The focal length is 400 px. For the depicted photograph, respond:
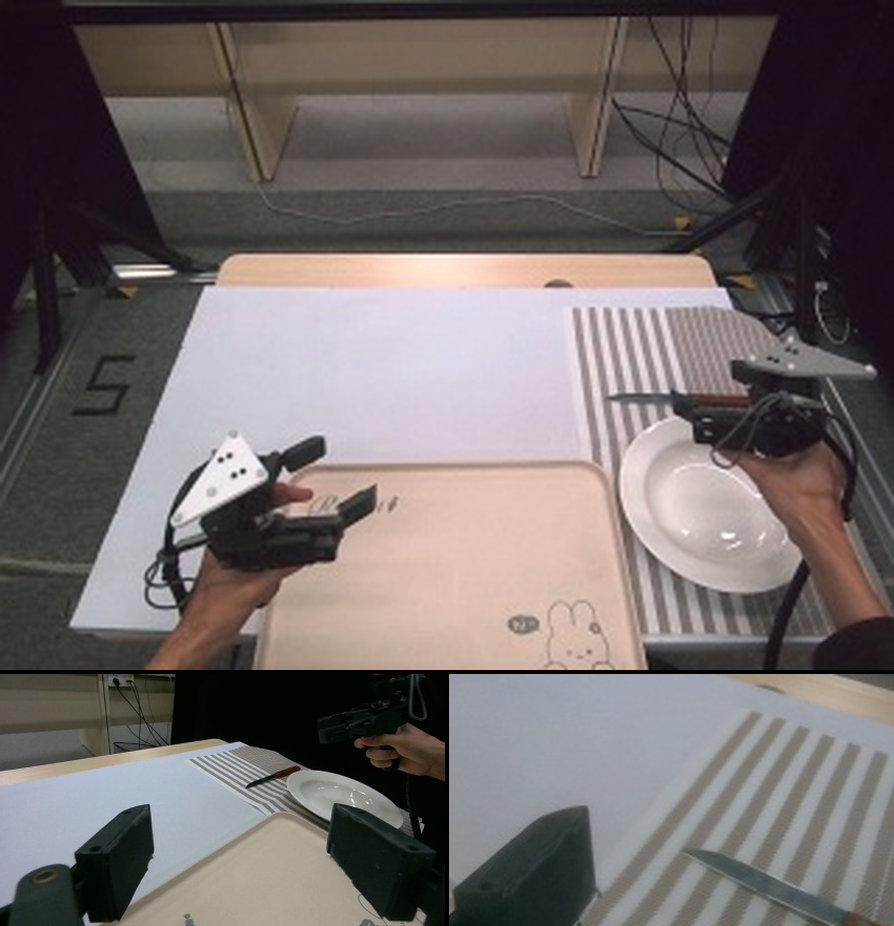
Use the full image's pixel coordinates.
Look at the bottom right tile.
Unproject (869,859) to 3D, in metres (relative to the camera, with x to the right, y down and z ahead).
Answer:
(0.132, 0.040, 0.256)

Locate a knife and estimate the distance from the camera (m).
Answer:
[839, 919], 0.229 m

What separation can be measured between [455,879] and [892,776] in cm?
32.1

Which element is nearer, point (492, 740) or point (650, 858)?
point (650, 858)

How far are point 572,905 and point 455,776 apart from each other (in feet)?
0.955

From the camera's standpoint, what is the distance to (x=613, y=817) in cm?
29.2

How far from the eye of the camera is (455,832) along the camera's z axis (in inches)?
11.42

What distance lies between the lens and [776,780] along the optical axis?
0.309 meters

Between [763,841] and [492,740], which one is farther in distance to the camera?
[492,740]

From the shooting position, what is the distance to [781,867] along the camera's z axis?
256 millimetres

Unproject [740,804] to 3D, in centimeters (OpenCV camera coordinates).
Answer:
(5.2, 0.3, 29.4)

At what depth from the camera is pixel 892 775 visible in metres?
0.307

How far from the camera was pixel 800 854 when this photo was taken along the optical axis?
26.2cm

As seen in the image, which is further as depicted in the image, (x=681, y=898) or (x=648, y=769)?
(x=648, y=769)

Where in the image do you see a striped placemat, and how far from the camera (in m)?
[804, 819], 0.281 m

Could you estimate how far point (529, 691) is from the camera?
40.3cm

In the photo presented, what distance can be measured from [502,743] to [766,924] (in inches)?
10.28

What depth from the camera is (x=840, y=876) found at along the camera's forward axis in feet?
0.818

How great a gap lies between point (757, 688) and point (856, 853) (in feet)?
0.668
